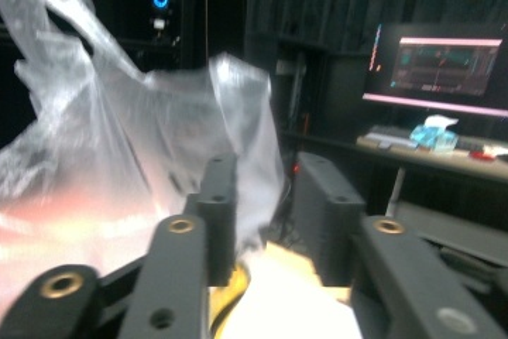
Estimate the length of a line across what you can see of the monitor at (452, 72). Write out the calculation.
Actual size ≈ 33.9 cm
Endpoints: (449, 109), (456, 26)
Size in the image = √((456 - 449)² + (109 - 26)²) = 83 px
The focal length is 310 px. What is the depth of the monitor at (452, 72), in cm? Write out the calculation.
Distance = focal length · actual size / size in the image = 310 · 33.9 / 83 = 126.6 cm
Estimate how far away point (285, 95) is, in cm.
203.0
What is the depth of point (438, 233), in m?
1.468
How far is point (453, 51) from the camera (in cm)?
128.3
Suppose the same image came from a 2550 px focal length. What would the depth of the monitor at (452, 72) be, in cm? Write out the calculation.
Distance = focal length · actual size / size in the image = 2550 · 33.9 / 83 = 1041.5 cm
